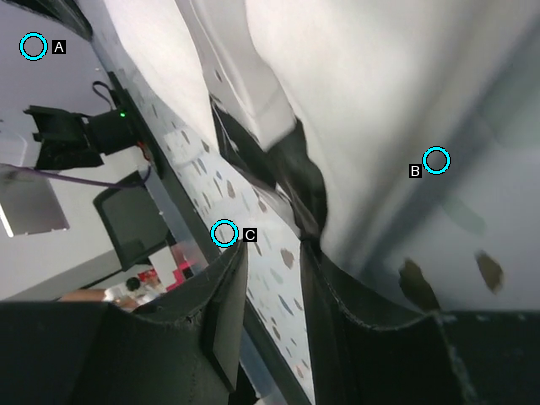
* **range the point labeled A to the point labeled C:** 0.61 meters
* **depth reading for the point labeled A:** 0.63 meters
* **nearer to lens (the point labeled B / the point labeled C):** the point labeled B
